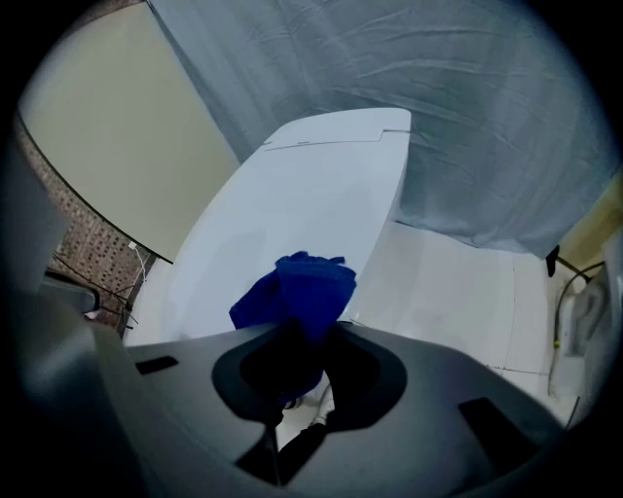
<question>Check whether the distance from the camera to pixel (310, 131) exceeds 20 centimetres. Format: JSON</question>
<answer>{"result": true}</answer>
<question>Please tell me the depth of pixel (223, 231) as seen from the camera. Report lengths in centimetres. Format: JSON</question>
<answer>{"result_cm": 22.3}</answer>
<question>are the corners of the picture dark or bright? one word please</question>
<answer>dark</answer>
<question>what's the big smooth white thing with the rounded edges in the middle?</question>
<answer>looks like a toilet with its lid down</answer>
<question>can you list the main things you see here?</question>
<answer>white toilet, blue cloth, grey-blue curtain, beige panel, cables, gripper</answer>
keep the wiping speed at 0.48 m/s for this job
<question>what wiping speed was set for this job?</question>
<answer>0.48 m/s</answer>
